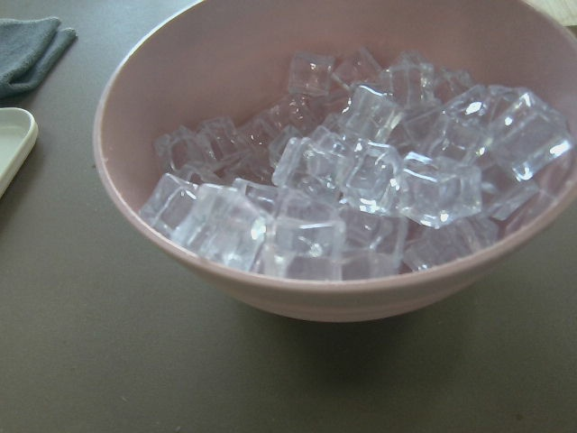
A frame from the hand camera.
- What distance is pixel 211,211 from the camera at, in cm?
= 15.9
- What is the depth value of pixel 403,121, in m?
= 0.208
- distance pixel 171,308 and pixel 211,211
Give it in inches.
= 3.6
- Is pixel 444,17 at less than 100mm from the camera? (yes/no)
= no
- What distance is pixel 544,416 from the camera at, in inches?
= 7.0
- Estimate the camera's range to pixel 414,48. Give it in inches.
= 9.2
